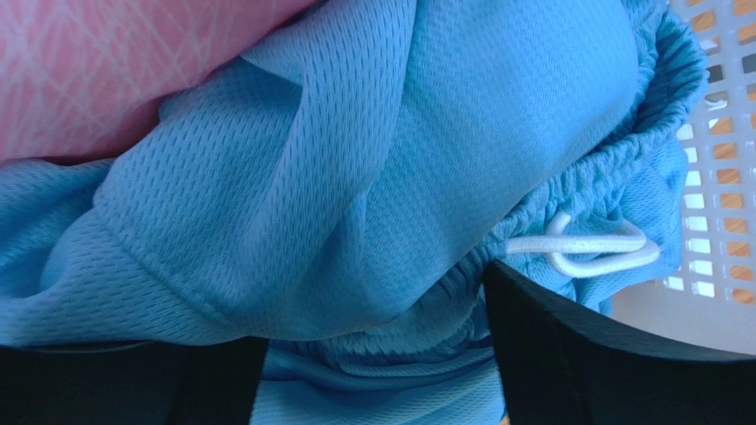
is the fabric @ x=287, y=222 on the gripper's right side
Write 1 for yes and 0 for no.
0

